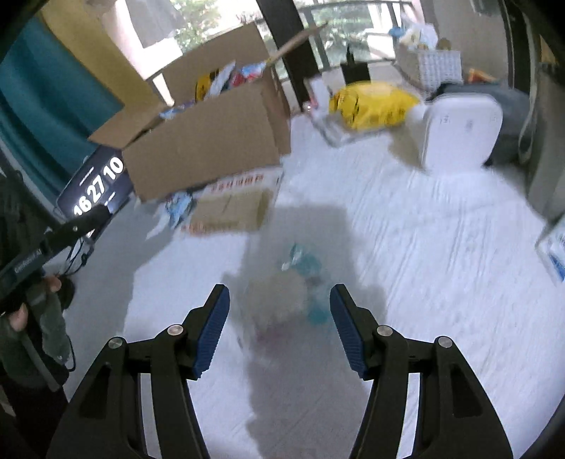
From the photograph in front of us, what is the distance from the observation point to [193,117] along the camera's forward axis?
0.822 feet

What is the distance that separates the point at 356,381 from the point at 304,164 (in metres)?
0.26

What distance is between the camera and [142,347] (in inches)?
2.61

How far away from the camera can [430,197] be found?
0.18 meters

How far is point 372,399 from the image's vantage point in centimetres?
4.5

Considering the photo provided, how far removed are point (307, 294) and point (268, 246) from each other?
0.237 feet

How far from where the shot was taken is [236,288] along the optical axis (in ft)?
0.66

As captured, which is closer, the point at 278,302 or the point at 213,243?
the point at 278,302

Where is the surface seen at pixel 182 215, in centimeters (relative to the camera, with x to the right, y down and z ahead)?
(-13.9, -2.3, 29.7)

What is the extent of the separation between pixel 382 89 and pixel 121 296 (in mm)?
479

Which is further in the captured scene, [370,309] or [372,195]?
[372,195]

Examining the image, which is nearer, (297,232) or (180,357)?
(180,357)

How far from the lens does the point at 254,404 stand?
0.424 ft

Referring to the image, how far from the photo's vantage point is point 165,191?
0.32 meters

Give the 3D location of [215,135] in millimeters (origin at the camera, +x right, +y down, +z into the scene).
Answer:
(-83, -127, 260)

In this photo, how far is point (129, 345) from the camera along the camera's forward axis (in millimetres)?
66

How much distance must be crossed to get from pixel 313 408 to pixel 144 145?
15.32 inches
